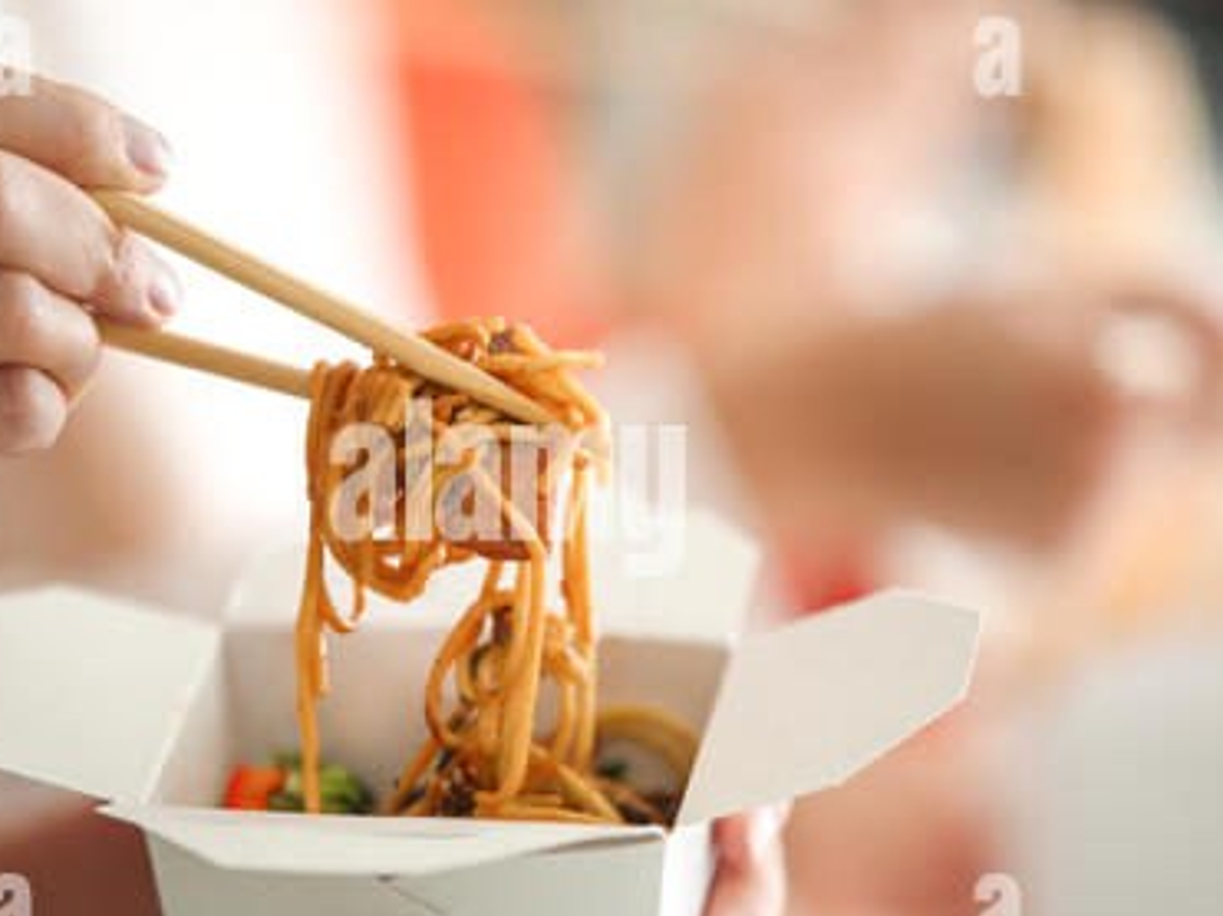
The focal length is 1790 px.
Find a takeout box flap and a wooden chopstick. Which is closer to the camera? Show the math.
Takeout box flap: pixel (354, 838), depth: about 30.6 cm
Wooden chopstick: pixel (209, 357), depth: about 33.7 cm
Comparison: 30.6 < 33.7
Closer to the camera: takeout box flap
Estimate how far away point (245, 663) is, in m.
0.402
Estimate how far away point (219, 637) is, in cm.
39.8
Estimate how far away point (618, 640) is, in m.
0.397
